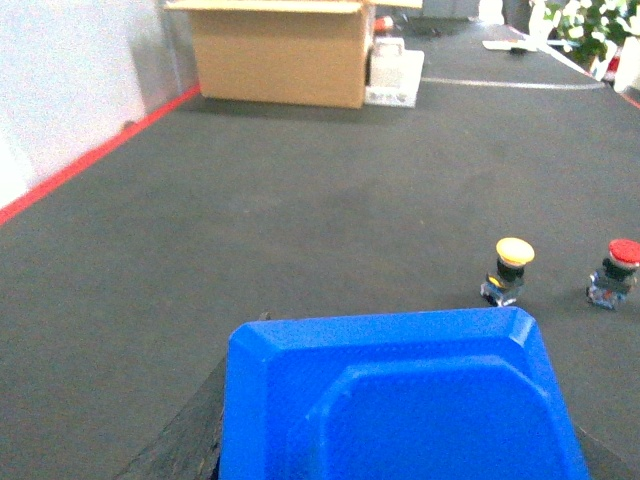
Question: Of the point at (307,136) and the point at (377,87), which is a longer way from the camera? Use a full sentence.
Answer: Between the point at (307,136) and the point at (377,87), the more distant from the lens is the point at (377,87).

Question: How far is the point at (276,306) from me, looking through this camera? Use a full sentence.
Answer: In camera coordinates, the point at (276,306) has a depth of 49.6cm.

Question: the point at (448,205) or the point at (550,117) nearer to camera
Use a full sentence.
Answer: For the point at (448,205) versus the point at (550,117), closer to the camera is the point at (448,205).

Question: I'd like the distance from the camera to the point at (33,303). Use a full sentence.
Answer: Looking through the camera, the point at (33,303) is about 50.1cm away.

